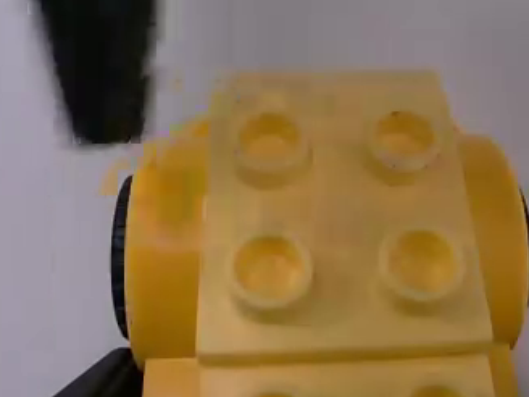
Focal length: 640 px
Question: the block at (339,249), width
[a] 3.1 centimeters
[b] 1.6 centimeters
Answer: a

